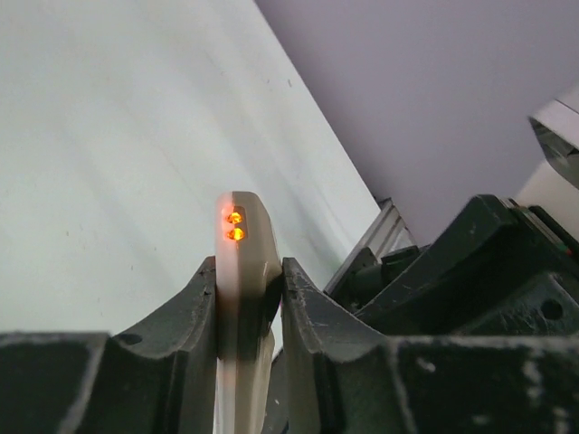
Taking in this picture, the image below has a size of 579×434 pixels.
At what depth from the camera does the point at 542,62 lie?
0.663 metres

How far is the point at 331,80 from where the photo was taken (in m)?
0.821

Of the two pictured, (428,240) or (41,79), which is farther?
(428,240)

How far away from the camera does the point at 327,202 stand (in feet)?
2.235

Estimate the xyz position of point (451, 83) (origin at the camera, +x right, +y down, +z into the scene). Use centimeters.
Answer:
(29.4, -24.3, 73.0)

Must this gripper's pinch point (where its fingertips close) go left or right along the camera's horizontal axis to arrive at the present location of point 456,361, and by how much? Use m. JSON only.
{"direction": "right", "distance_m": 0.027}

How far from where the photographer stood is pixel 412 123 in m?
0.786

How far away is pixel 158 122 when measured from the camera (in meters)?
0.459

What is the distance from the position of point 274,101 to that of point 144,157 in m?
0.322

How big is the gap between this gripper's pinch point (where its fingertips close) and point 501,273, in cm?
11.9

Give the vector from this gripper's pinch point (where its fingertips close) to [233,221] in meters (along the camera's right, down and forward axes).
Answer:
(-0.005, -0.018, -0.023)

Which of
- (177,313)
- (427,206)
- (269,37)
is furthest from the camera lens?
(427,206)

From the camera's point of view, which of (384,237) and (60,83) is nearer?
(60,83)

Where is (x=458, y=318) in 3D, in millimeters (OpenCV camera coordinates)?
(87, 53, 208)

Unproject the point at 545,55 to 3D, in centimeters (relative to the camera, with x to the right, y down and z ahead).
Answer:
(41.3, -26.1, 65.8)

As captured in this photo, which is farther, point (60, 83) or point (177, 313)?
point (60, 83)

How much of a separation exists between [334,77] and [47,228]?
0.654 metres

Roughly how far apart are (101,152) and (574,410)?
0.422m

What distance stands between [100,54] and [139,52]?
0.059 meters

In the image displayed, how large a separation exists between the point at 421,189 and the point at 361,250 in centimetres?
23.8

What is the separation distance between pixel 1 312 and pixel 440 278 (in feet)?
0.982

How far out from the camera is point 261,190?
21.97 inches

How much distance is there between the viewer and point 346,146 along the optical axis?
86.5 cm

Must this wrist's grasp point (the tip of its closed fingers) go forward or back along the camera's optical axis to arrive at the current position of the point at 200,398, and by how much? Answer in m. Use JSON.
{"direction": "back", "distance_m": 0.068}

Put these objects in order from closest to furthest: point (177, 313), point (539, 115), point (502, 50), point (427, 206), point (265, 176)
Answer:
point (177, 313), point (539, 115), point (265, 176), point (502, 50), point (427, 206)

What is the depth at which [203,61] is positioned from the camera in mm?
573

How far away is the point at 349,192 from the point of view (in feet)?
2.504
